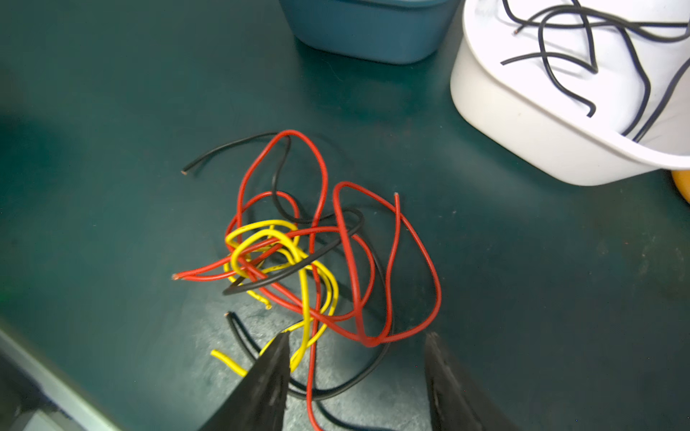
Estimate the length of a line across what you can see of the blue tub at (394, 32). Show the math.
Physical size ≈ 12.3 cm
Opposite edges: (293, 32), (446, 32)
Size in the image = 446 - 293 = 153 px
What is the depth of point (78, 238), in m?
0.190
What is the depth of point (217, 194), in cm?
19.4
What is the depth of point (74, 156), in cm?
20.7
